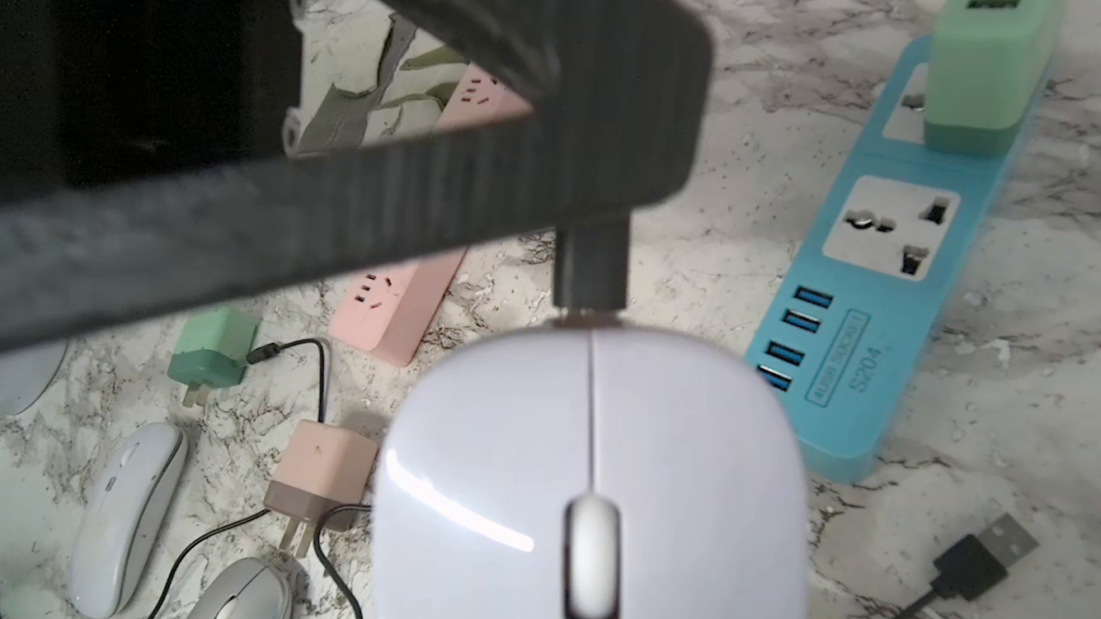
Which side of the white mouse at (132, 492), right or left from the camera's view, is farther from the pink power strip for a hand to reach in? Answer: left
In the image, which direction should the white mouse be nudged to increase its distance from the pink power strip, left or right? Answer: left
